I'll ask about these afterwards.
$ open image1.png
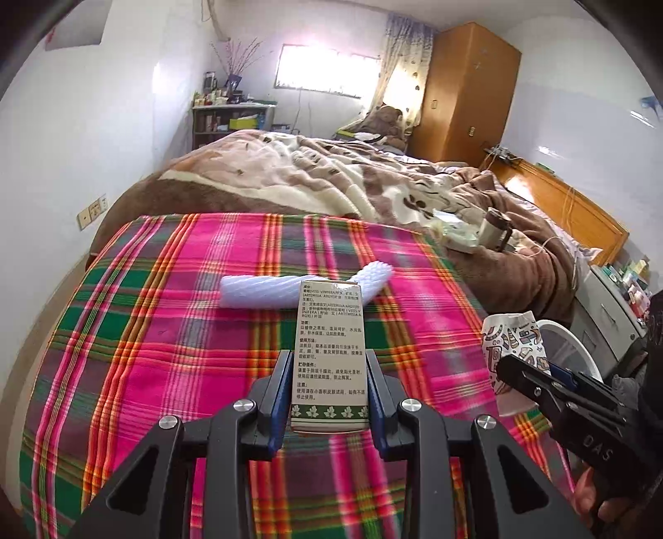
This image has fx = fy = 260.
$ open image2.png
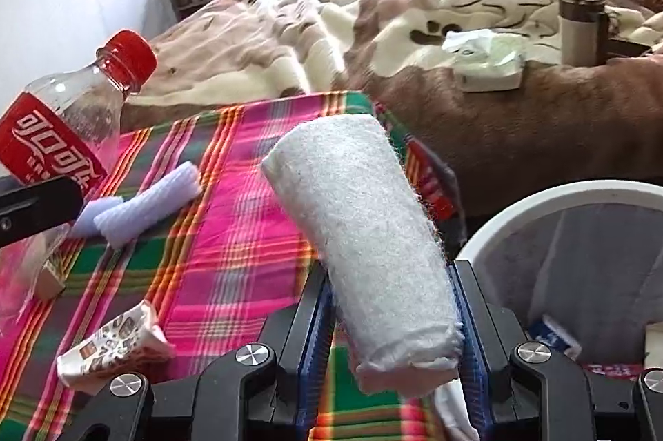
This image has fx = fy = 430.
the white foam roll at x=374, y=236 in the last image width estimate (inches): 1.2
